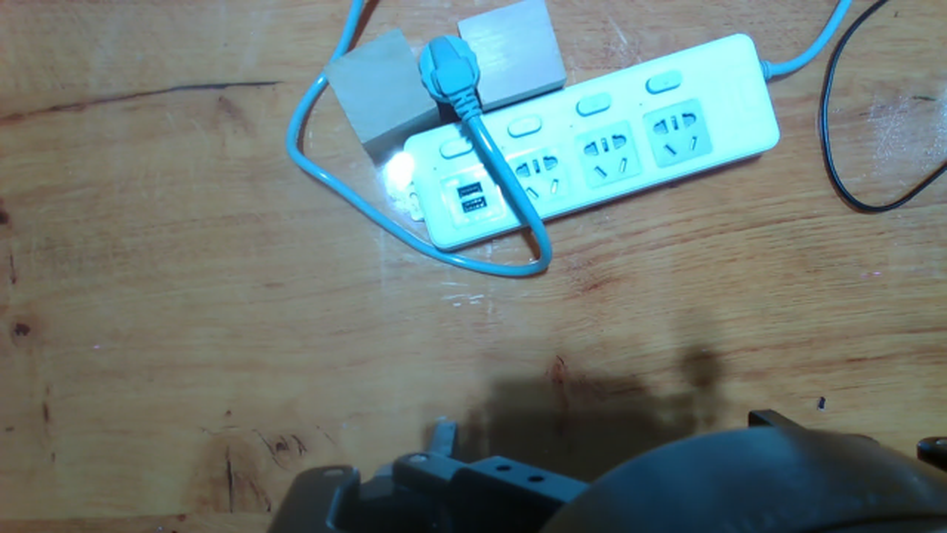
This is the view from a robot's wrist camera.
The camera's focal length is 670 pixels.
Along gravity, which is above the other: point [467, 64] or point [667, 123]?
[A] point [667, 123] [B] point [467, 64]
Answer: B
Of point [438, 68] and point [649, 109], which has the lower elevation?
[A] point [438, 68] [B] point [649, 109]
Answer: B
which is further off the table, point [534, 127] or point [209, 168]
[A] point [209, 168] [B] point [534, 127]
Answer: B
